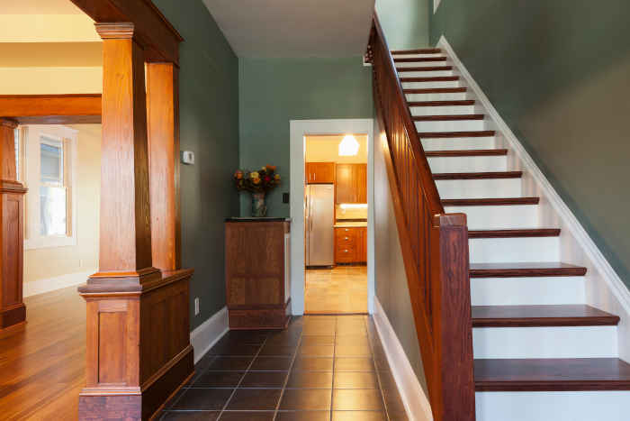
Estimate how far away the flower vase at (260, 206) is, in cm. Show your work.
Edge pixels: (259, 192), (259, 217)
True span: about 27.0 cm
Span in pixels = 217 - 192 = 25 px
Focal length: about 430 px
Distance from the camera = focal length * true span / span in pixels = 430 * 27.0 / 25 = 464.4 cm
